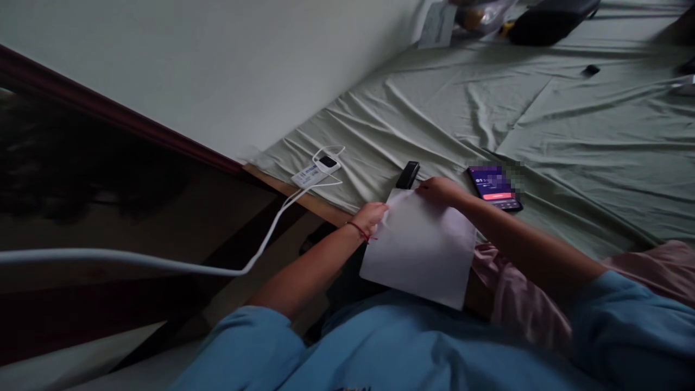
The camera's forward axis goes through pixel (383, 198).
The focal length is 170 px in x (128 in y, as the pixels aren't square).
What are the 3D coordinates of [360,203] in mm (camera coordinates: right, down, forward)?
(-63, 18, 458)

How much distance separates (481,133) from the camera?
0.504m

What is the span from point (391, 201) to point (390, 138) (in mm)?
289

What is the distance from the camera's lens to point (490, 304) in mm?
315

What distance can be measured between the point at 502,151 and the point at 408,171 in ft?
0.888

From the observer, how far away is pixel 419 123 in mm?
564

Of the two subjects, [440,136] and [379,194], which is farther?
[440,136]

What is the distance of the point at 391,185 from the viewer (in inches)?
18.28

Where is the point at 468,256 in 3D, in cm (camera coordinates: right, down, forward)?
(17.0, 15.4, 34.0)

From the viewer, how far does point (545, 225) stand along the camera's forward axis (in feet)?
1.199

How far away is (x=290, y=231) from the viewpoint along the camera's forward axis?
1018mm

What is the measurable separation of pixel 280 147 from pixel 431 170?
568 millimetres

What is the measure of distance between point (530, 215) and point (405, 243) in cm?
29.1

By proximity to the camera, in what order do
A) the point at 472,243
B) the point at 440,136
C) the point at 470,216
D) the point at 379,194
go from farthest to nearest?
the point at 440,136 → the point at 379,194 → the point at 472,243 → the point at 470,216

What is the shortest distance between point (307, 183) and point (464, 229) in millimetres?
437

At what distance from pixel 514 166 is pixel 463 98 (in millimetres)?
408

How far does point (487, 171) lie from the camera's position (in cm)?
41.6

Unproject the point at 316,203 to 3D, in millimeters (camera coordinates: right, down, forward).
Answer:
(-192, 21, 486)

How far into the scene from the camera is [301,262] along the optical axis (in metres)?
0.284

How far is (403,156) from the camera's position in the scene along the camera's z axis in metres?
0.504

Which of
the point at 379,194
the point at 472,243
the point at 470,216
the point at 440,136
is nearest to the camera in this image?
the point at 470,216

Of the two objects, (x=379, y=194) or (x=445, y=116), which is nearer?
(x=379, y=194)
